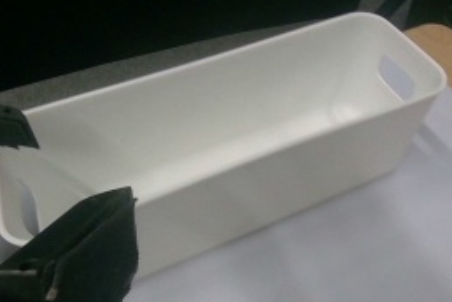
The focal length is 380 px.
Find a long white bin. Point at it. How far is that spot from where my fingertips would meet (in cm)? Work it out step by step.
Where the fingertips would meet: at (288, 209), depth ≈ 11.2 cm
Long white bin: at (239, 136), depth ≈ 33.2 cm
Forward = object depth − fingertip depth = 33.2 − 11.2 = 22.0 cm
Right of the fingertips ≈ -2.6 cm
Down from the fingertips ≈ -5.1 cm
Total distance = √(forward² + right² + down²) = √(22.0² + (-2.6)² + (-5.1)²) = 22.7 cm
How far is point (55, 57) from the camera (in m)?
1.161
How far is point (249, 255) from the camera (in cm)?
28.1
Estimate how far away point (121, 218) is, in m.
0.081
